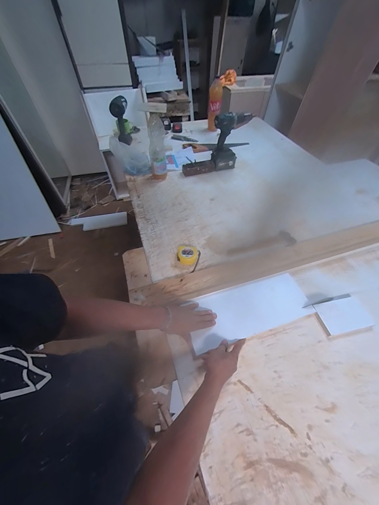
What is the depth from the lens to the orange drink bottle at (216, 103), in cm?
144.1
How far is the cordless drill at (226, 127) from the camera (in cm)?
112.2
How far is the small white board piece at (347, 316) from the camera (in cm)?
65.7
